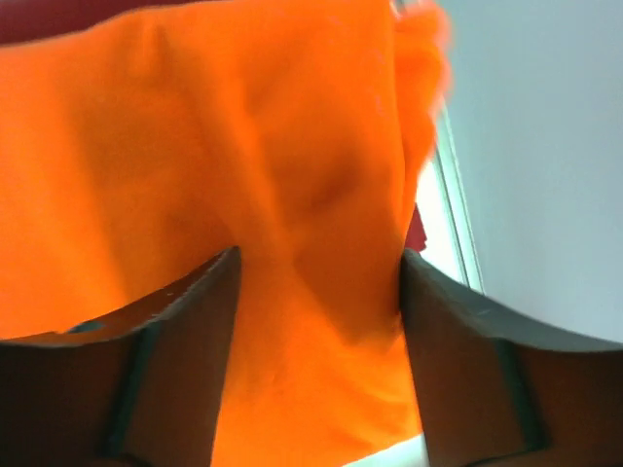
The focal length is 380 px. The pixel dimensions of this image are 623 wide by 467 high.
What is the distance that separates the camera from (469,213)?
26.5 centimetres

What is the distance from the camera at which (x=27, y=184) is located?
14.8 cm

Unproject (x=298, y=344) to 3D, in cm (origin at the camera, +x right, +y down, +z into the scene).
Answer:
(-0.4, 4.4, 15.8)

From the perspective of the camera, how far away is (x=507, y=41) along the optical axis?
210 millimetres

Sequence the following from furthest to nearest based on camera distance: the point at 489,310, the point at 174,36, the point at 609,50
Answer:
1. the point at 609,50
2. the point at 174,36
3. the point at 489,310

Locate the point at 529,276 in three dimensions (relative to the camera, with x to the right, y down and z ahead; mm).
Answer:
(149, 26, 252)

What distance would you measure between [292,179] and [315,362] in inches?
3.00

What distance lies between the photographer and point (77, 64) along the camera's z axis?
0.141m

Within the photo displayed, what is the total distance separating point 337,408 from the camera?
16.5 cm

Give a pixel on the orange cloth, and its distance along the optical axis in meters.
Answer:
(196, 146), 0.150 meters

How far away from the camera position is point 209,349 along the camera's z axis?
12.1 cm

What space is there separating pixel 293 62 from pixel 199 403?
0.396 ft

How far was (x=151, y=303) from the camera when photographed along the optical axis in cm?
10.1

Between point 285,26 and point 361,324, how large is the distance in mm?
118

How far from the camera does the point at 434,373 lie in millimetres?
111

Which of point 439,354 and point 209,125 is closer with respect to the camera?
point 439,354

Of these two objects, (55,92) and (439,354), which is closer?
(439,354)

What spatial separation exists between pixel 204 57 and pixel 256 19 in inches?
0.95
